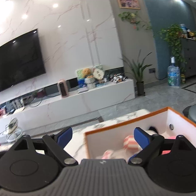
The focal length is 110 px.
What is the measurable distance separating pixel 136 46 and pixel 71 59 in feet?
3.751

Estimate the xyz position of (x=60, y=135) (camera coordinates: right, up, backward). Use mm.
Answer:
(-37, -36, -103)

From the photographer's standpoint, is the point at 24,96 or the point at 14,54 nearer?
the point at 14,54

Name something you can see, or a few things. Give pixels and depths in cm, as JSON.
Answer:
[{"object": "box", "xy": [188, 125], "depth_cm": 24.6}]

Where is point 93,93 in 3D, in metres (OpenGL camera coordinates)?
(-0.057, 0.059, -1.548)

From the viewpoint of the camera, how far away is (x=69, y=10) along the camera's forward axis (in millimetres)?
1334

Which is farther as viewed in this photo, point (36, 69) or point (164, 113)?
point (36, 69)

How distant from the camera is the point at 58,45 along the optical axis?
1491 mm

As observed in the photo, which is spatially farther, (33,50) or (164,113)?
(33,50)

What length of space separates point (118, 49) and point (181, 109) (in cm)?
132.4

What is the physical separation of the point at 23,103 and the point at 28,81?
0.360 meters

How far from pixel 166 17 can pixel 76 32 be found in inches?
79.69

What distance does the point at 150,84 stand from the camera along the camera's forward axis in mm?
2049

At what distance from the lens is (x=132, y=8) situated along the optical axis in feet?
5.031

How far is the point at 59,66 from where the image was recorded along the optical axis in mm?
1590

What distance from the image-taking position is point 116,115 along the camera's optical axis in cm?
140.2

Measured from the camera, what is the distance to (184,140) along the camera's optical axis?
0.219 feet

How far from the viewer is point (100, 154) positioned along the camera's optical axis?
13.80 inches
